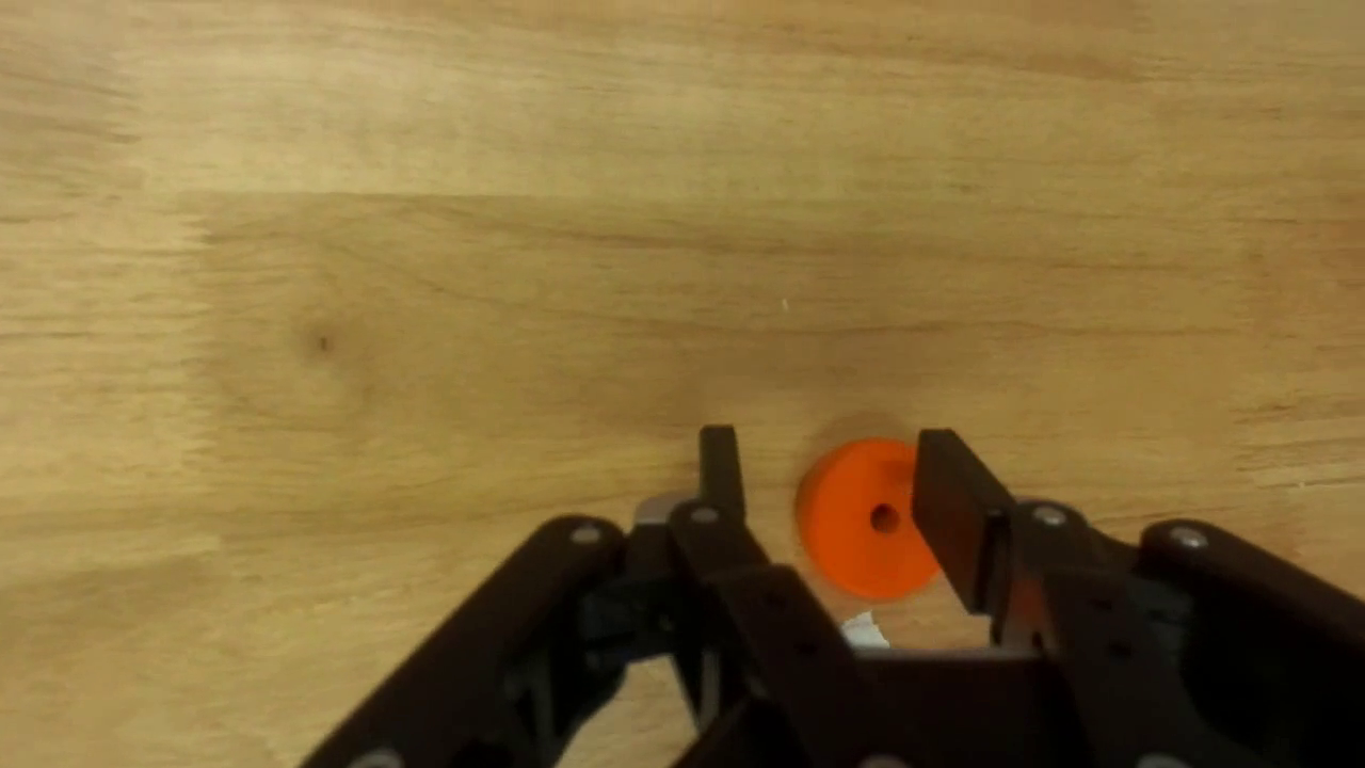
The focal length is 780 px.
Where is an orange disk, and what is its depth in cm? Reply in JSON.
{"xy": [858, 533], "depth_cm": 17.8}
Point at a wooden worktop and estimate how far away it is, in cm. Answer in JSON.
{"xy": [533, 352], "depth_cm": 17.6}
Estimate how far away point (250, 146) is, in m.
0.167
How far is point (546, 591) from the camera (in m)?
0.105
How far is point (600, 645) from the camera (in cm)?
11.7
